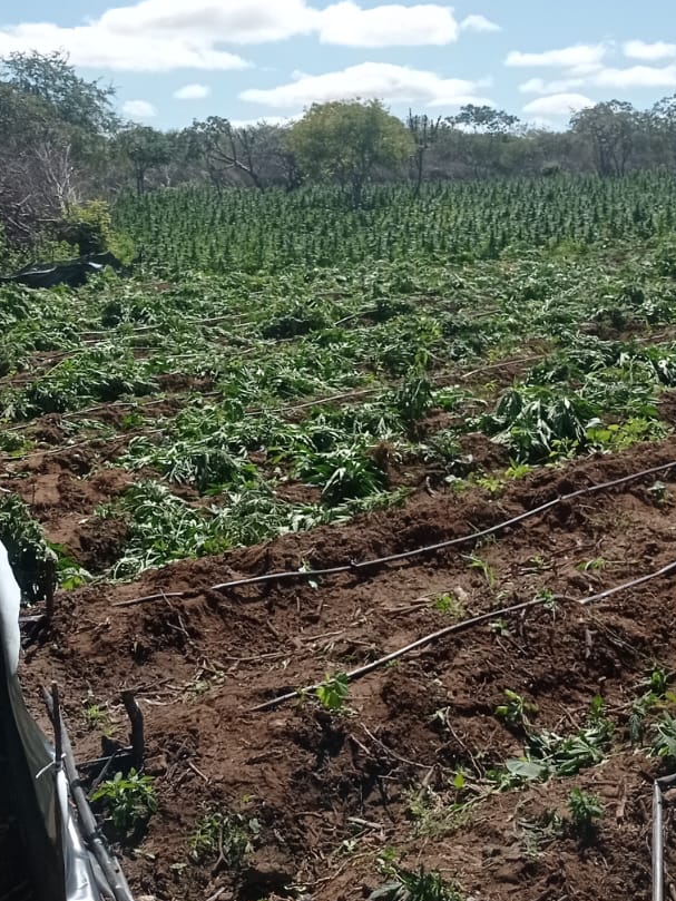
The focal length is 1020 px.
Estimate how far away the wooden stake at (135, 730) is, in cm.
475.4
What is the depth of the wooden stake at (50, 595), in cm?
584.2
